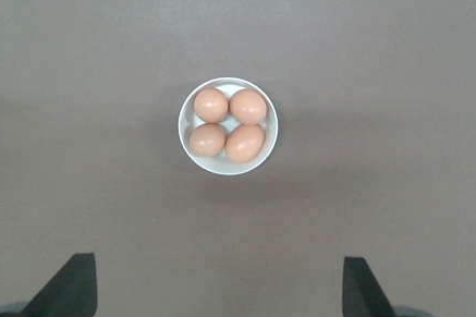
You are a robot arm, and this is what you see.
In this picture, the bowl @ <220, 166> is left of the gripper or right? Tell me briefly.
To reach the bowl @ <220, 166>, the hand has to go left.
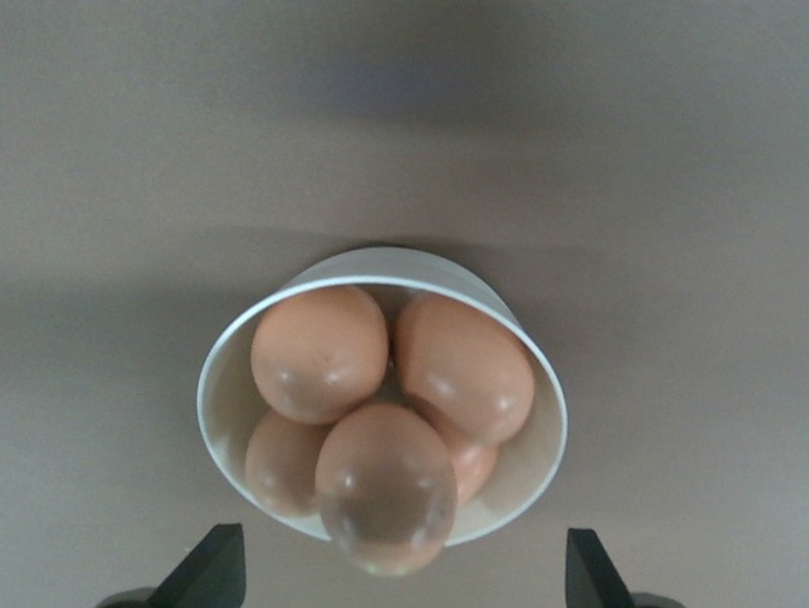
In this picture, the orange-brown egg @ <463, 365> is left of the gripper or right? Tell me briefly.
To reach the orange-brown egg @ <463, 365>, the hand has to go right.
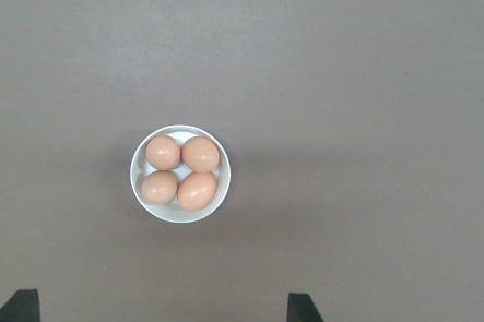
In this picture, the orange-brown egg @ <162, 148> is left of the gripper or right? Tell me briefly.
To reach the orange-brown egg @ <162, 148>, the hand has to go left.
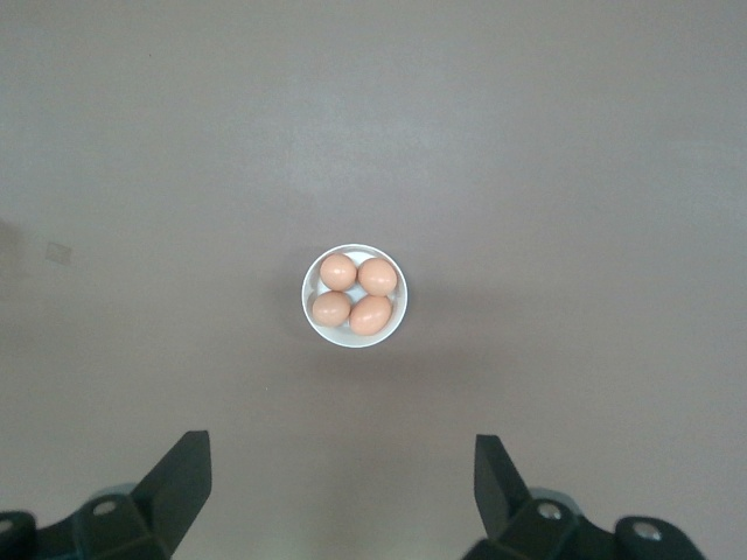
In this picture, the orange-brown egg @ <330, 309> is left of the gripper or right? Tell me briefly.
To reach the orange-brown egg @ <330, 309>, the hand has to go left.
